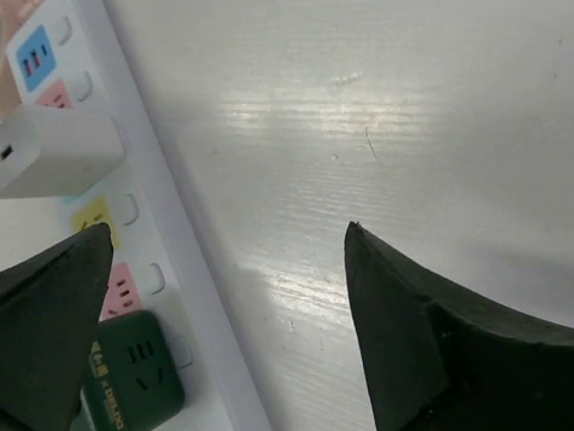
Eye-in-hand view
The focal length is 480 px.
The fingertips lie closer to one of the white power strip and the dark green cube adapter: the dark green cube adapter.
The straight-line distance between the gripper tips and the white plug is 12.3 cm.
